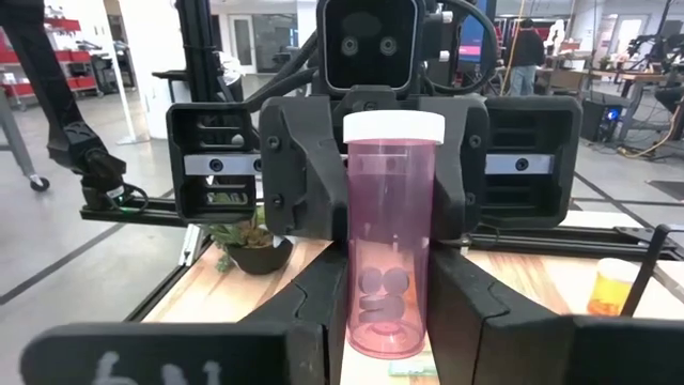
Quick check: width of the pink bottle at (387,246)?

Edge to edge, the pink bottle at (387,246) spans 0.8 in.

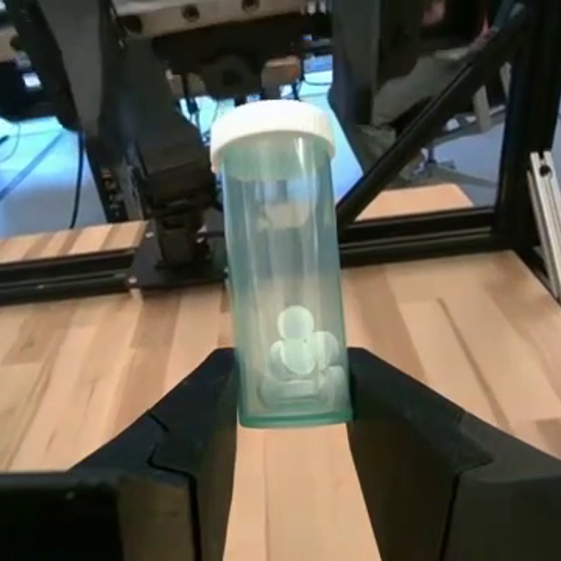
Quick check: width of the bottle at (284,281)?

Edge to edge, the bottle at (284,281) spans 0.9 in.

